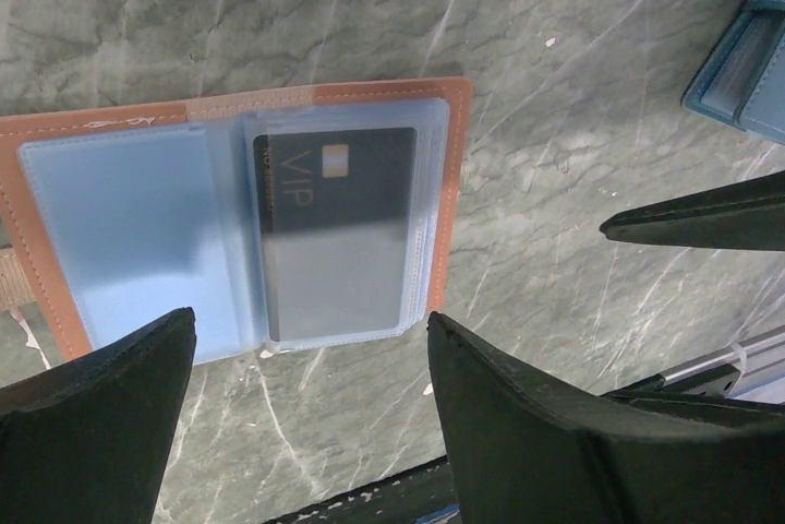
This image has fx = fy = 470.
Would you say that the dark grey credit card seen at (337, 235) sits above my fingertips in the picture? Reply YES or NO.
YES.
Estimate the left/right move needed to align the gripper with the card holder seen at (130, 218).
It's 5.8 cm left.
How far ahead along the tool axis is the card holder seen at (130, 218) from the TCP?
Around 2.5 cm forward.
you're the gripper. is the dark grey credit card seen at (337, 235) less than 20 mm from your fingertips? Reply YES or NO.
NO
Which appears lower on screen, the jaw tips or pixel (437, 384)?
In the photo, pixel (437, 384) appears lower than the jaw tips.
